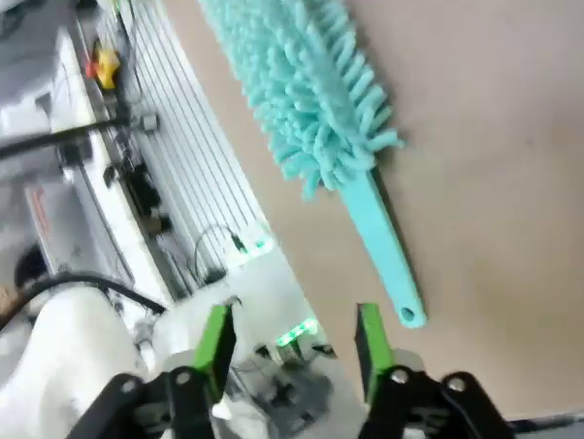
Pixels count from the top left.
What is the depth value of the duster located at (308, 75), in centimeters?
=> 23.7 cm
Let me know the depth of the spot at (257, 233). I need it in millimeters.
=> 617 mm
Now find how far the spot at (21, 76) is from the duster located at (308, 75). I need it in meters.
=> 4.136 m
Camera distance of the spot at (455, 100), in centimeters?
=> 20.9 cm
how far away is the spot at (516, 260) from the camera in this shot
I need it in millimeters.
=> 210 mm
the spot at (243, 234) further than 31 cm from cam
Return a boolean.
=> True
